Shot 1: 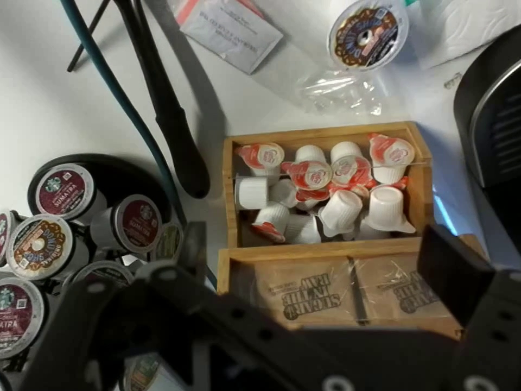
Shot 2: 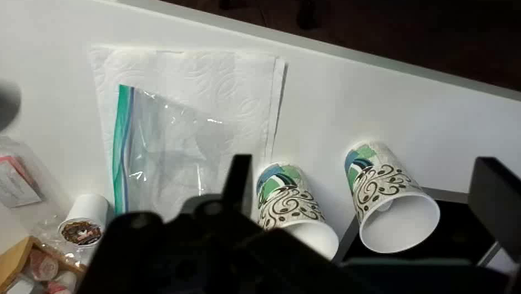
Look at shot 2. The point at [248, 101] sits 44.0 cm from the camera.
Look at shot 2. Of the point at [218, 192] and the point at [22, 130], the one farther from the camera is the point at [218, 192].
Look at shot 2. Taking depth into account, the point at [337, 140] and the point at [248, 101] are 12.2 cm apart.
